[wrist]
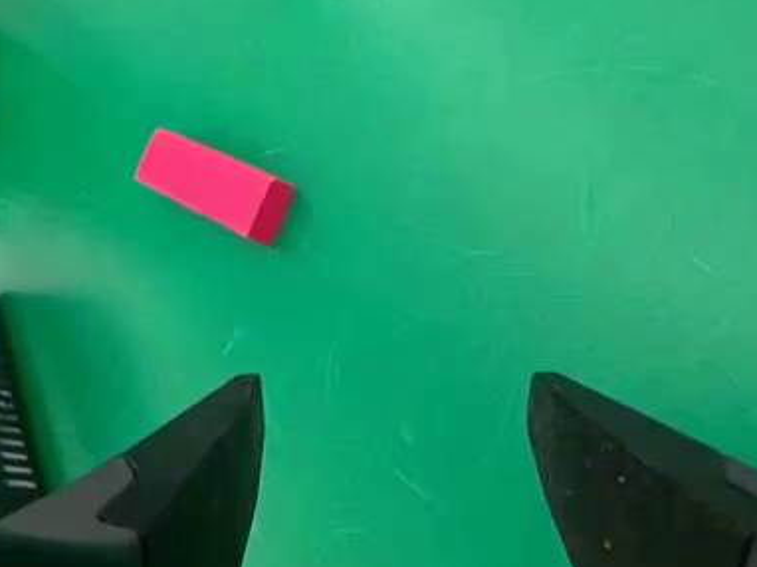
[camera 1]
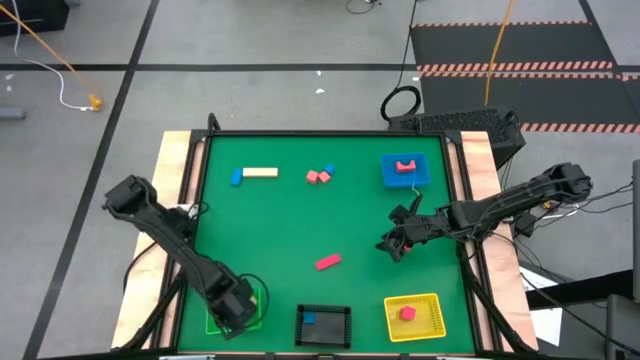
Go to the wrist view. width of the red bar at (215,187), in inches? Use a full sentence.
The red bar at (215,187) has a width of 1.0 inches.
